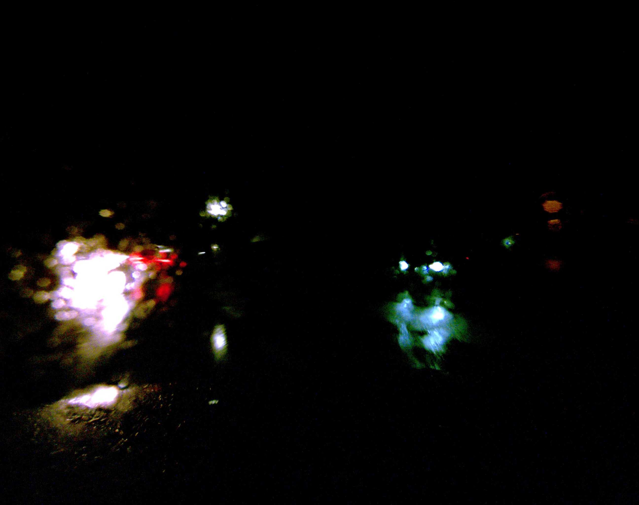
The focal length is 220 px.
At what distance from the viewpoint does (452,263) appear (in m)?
10.3

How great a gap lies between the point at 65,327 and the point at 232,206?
156 ft

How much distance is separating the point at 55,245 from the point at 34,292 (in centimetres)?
4993

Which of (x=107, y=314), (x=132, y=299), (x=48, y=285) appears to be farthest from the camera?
(x=48, y=285)

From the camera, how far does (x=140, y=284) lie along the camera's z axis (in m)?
14.8

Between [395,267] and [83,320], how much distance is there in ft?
62.3

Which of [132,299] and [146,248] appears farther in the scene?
[146,248]

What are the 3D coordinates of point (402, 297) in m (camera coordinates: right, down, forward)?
(3.00, 1.57, 8.26)

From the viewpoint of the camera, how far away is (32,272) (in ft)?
69.4

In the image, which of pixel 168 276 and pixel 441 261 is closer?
pixel 441 261

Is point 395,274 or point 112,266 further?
point 112,266

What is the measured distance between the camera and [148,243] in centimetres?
3529

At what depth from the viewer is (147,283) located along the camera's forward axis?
590 inches

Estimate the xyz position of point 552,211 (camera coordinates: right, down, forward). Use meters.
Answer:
(36.50, -6.89, 35.29)

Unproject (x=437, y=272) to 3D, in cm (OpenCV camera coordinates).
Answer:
(509, 77, 980)

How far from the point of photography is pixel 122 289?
10.5 meters

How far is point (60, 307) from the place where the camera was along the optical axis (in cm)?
700

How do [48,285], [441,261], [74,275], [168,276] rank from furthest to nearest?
[74,275], [168,276], [48,285], [441,261]

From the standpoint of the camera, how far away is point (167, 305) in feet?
23.8

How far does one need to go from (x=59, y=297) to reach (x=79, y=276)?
35.3ft

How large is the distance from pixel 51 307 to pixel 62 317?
6.47 ft

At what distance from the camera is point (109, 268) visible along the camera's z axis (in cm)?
1736

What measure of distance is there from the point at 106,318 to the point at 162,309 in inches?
49.3
